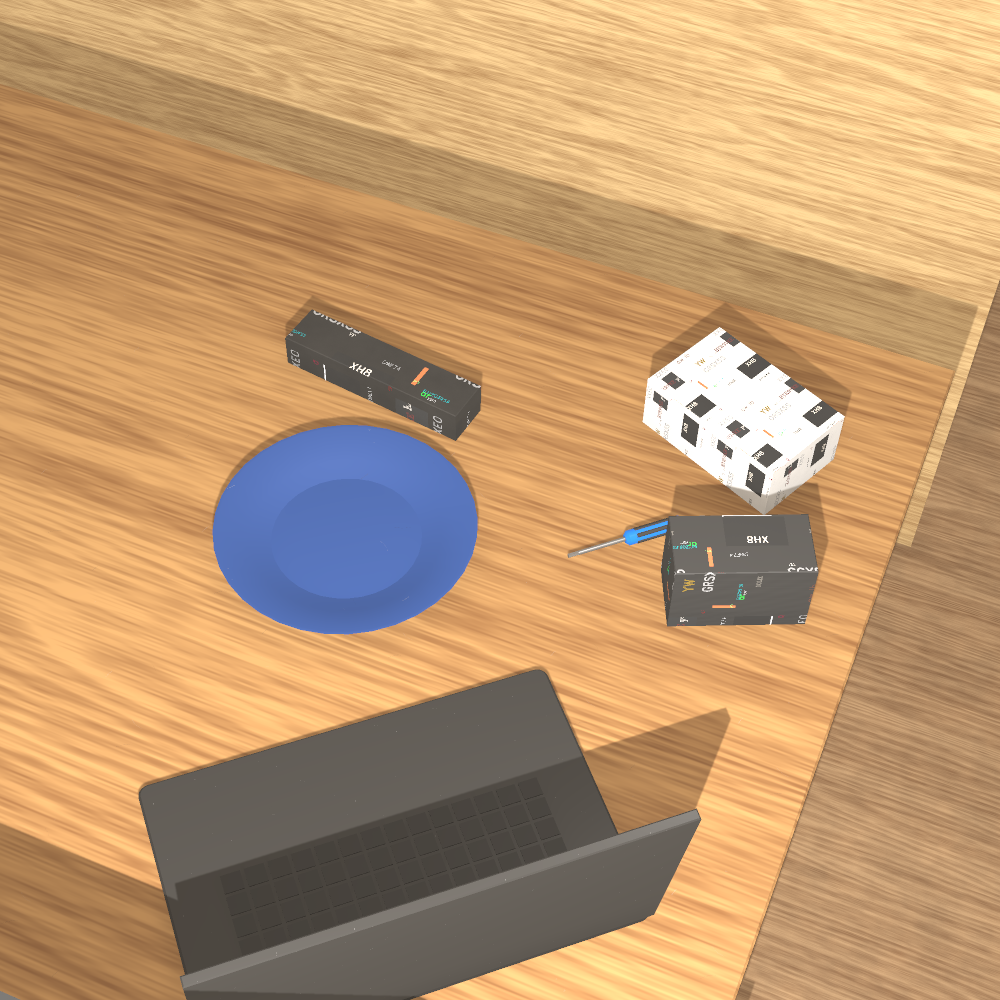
Operator: How far apart, point to point, are the plate @ column 345, row 529 and the box @ column 384, row 374, in m? Digits only.
Robot: 0.17
Operator: How far apart, point to point, are pixel column 405, row 852 and pixel column 262, row 681, in m? Digits only.
Robot: 0.21
Operator: How far apart, point to point, are pixel column 311, row 447 and pixel column 247, row 551, in m? Digits only.
Robot: 0.13
